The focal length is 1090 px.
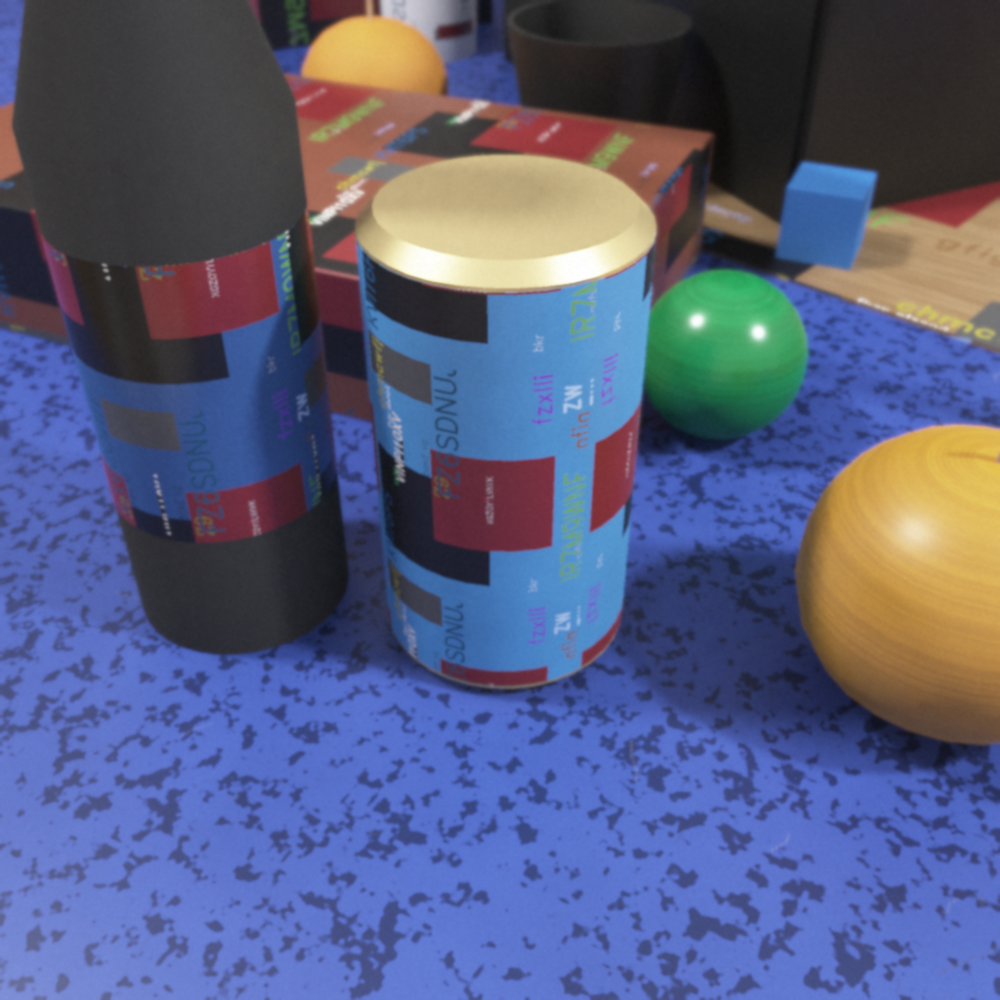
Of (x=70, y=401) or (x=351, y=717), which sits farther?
(x=70, y=401)

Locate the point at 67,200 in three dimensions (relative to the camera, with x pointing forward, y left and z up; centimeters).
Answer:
(22.4, 8.8, 6.1)

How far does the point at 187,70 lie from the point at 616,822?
18.7 cm

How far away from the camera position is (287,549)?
0.286m

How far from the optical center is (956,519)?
237mm

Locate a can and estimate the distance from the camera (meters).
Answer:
(505,408), 0.232 meters

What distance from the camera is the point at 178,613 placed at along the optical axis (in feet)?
0.961

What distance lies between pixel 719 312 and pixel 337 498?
136mm

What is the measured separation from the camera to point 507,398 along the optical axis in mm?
230

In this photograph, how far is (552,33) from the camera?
1.828 ft

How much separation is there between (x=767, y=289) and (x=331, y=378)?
0.497 ft

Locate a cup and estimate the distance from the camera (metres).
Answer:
[599,68], 0.495 metres

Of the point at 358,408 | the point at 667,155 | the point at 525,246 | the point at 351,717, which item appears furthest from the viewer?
the point at 667,155

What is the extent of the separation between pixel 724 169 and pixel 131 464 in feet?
1.257

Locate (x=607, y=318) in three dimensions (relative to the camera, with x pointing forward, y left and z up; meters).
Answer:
(0.227, -0.022, 0.038)

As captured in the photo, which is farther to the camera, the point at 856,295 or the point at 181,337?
the point at 856,295

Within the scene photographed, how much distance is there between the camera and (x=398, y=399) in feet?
0.794

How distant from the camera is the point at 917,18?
1.584 feet

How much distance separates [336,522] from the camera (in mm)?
303
